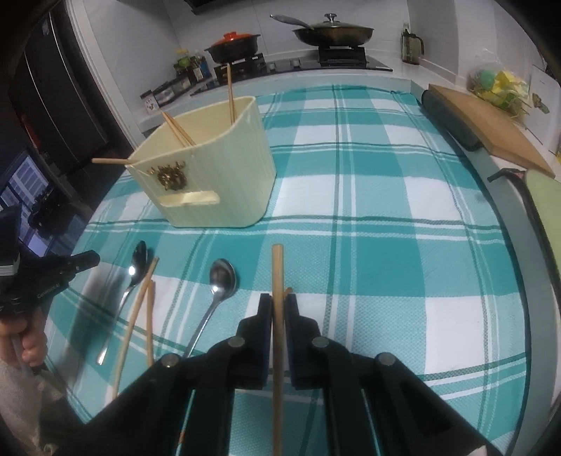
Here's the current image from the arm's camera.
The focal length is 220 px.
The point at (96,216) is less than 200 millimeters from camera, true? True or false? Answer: false
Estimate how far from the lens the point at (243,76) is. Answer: The distance between the lens and the point at (243,76) is 630 millimeters.
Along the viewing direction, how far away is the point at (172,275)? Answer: In camera coordinates, the point at (172,275) has a depth of 249 millimeters.
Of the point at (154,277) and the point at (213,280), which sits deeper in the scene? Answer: As for the point at (154,277) and the point at (213,280), the farther away is the point at (154,277).
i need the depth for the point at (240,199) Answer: Along the camera's viewing axis, the point at (240,199) is 230 millimeters out.
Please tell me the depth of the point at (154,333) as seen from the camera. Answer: Seen from the camera, the point at (154,333) lies at a depth of 206 millimeters.
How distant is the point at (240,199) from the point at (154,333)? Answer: In the real scene, the point at (154,333) and the point at (240,199) are separated by 185 millimeters, point to point.
